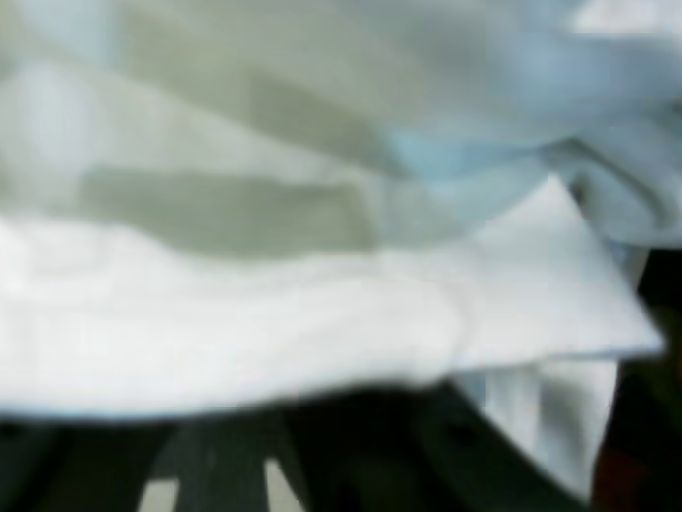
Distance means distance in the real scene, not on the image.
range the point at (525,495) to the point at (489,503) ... 0.5 cm
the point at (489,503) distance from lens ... 5.8 cm
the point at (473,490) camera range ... 6.0 cm
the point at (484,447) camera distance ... 6.9 cm
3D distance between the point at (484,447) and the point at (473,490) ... 1.0 cm
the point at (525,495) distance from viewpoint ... 6.1 cm
